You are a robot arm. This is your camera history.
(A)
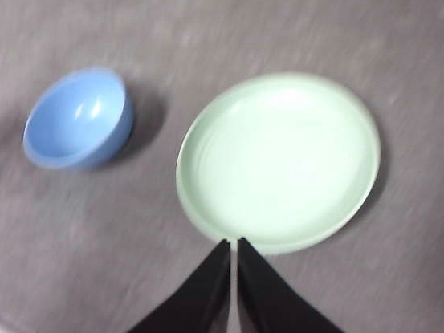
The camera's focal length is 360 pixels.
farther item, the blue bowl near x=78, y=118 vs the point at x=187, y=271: the blue bowl near x=78, y=118
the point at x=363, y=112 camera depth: 0.347 m
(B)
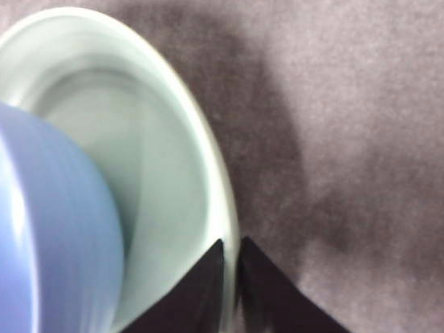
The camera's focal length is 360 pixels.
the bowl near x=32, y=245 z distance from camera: 0.100 m
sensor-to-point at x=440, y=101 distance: 0.109 m
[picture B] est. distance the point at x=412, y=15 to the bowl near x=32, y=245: 0.133 m
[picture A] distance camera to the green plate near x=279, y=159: 0.377 m
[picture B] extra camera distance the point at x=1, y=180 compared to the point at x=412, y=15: 0.064 m
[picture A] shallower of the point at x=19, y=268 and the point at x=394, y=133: the point at x=394, y=133
